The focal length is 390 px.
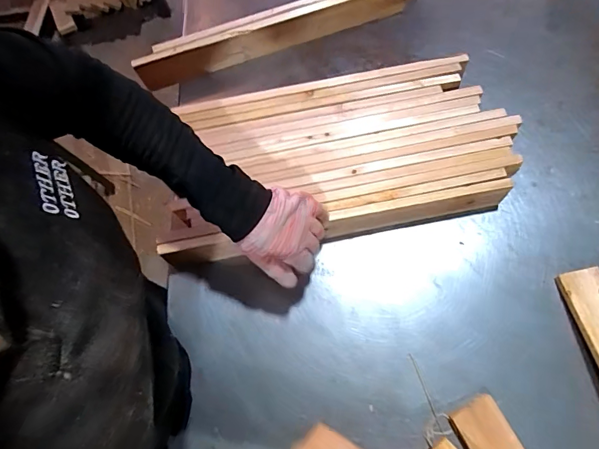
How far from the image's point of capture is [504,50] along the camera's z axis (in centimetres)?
65.2

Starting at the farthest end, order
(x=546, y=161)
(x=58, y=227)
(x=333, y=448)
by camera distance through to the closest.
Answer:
(x=546, y=161), (x=333, y=448), (x=58, y=227)

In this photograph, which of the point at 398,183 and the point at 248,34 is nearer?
the point at 398,183

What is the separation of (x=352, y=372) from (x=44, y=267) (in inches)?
15.77

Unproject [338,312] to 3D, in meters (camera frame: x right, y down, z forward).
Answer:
(0.058, 0.127, 0.552)

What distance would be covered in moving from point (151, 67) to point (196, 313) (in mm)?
420

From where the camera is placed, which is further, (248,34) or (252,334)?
(248,34)

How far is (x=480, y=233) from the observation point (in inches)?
22.09

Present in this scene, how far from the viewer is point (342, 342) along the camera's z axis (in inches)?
21.02

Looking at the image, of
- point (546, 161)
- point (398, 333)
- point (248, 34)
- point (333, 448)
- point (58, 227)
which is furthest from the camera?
point (248, 34)

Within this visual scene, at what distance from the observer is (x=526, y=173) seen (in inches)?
22.89

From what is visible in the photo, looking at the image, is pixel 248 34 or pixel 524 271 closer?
pixel 524 271

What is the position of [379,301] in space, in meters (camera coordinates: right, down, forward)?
(0.117, 0.112, 0.551)

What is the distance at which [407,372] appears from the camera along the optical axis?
50.9cm

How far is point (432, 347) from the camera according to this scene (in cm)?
51.4

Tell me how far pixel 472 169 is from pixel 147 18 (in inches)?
65.61

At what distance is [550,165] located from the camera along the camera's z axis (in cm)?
57.9

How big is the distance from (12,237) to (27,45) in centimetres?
20.3

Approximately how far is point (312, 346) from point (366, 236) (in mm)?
181

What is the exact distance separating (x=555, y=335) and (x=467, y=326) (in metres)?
0.12

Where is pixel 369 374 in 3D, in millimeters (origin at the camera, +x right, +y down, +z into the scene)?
(95, 203, 515)

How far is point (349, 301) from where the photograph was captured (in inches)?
21.92

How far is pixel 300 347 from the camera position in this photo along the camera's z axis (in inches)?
21.27
